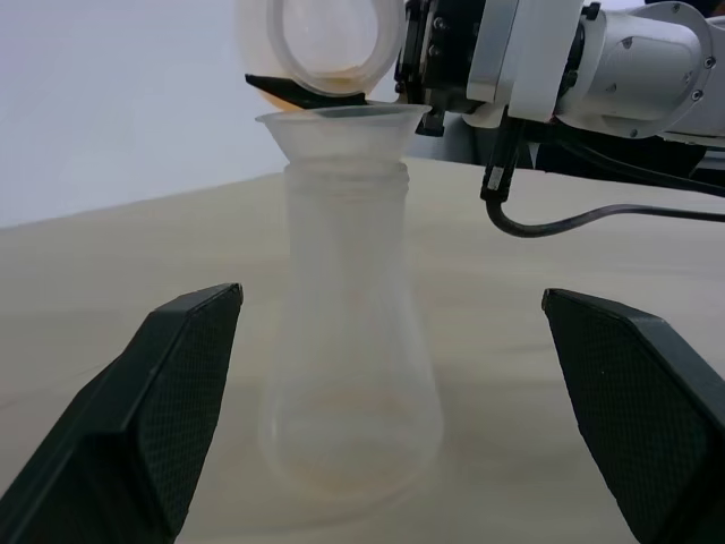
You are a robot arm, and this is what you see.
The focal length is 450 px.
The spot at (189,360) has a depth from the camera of 7.1 centimeters.
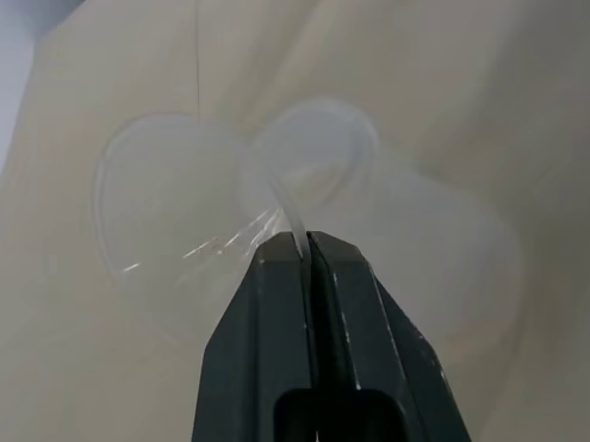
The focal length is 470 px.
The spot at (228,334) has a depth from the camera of 6.6 centimeters.
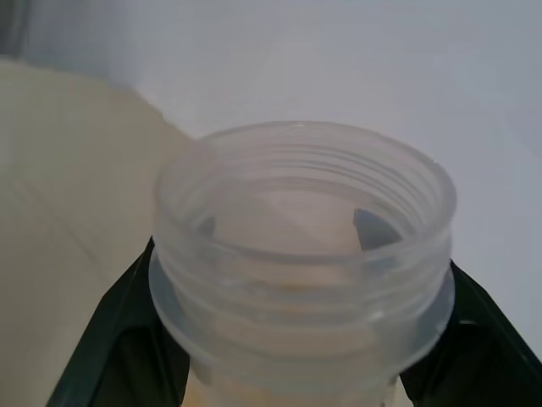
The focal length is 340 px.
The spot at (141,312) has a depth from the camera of 6.1 centimeters.
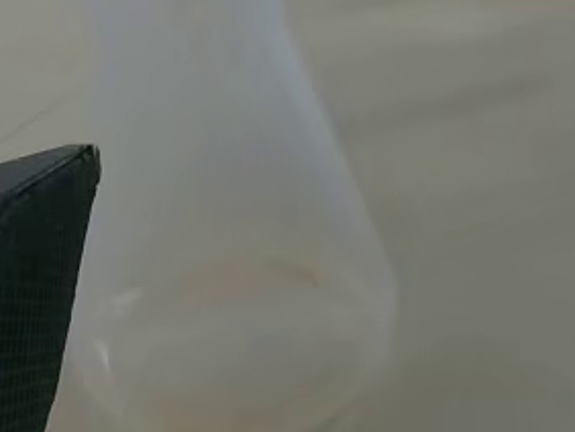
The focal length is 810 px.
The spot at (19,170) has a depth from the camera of 8.8 centimeters.
